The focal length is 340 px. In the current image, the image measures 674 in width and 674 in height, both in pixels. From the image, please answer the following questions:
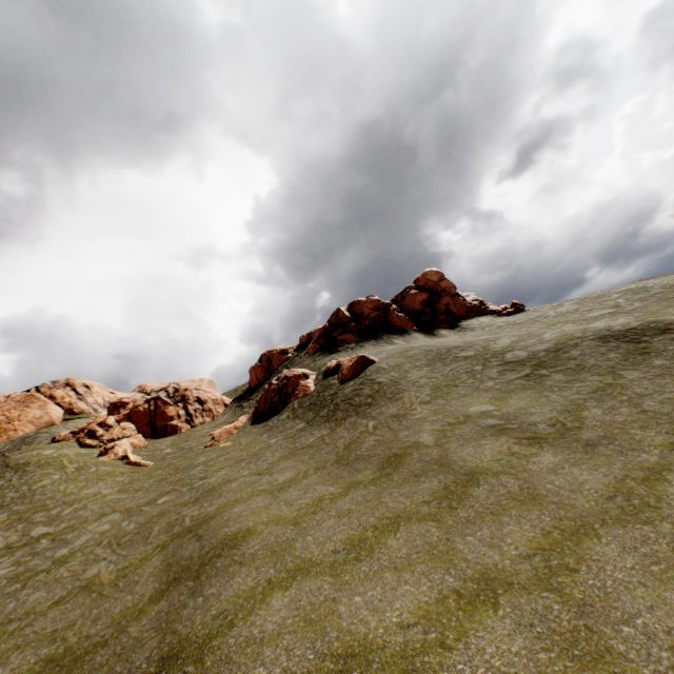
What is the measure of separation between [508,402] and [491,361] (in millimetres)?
5147

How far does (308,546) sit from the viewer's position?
927 cm

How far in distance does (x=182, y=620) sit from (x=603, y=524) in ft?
32.5

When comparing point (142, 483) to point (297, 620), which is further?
point (142, 483)

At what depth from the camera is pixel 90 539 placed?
14758 mm

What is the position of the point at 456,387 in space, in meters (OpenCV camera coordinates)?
(6.52, 2.73, 18.38)

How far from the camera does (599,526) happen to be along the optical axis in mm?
7477

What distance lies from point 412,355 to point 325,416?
8.00 metres

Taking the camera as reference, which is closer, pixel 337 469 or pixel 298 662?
pixel 298 662

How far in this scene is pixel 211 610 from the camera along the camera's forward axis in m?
7.81

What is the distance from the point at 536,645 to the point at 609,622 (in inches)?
48.8

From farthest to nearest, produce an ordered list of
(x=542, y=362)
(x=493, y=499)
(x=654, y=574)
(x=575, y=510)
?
1. (x=542, y=362)
2. (x=493, y=499)
3. (x=575, y=510)
4. (x=654, y=574)

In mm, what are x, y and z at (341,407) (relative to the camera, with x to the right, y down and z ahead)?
(294, 4341, 20891)

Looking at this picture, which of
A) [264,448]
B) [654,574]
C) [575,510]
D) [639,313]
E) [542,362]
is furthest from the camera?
[639,313]

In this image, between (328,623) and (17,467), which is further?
(17,467)

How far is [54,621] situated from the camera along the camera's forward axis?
1002cm

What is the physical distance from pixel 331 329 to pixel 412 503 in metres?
26.4

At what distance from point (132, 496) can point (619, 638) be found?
70.0 ft

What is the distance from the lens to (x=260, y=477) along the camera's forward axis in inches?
623

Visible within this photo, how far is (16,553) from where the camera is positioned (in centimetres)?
1493

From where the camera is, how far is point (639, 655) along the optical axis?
4.75 meters

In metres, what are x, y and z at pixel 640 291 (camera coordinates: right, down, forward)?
(25.07, -3.78, 27.81)

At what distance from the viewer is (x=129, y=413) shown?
35.8m
